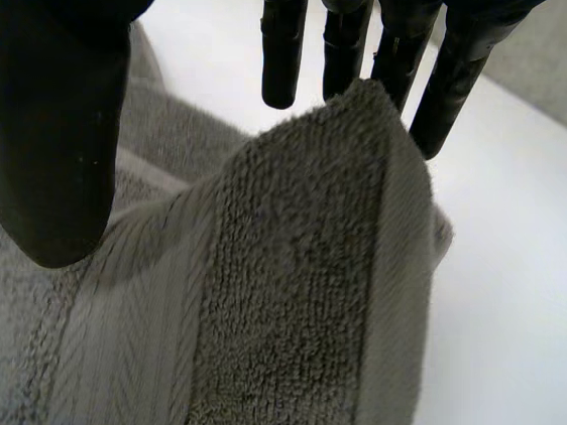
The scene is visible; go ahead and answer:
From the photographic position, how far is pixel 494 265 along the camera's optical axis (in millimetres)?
349

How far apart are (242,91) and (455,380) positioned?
12.83 inches

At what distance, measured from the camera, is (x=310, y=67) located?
18.75 inches

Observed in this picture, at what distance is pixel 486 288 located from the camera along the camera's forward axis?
1.086 ft

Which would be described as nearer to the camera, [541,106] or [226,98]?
[226,98]

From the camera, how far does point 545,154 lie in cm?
47.8

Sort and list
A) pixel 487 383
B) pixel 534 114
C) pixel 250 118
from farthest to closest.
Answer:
1. pixel 534 114
2. pixel 250 118
3. pixel 487 383

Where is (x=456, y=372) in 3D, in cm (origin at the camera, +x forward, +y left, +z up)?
(27.5, -12.0, -11.1)

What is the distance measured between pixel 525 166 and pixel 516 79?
17.5 cm

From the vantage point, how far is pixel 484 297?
32.4 cm

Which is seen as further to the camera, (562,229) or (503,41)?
(503,41)

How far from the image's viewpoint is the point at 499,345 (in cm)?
29.8

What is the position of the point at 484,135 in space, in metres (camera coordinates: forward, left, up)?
(0.472, -0.236, 0.091)

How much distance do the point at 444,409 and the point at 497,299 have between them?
0.113 metres

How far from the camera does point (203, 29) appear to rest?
1.489 feet

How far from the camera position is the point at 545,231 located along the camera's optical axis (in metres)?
0.392

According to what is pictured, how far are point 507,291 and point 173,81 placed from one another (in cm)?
36.6

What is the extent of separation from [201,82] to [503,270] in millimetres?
339

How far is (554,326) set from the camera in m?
0.321

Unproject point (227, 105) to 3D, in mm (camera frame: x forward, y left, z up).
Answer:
(402, 57, 108)

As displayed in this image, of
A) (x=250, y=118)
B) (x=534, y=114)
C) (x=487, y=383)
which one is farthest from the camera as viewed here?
(x=534, y=114)

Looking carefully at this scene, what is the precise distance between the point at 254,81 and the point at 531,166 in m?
0.326
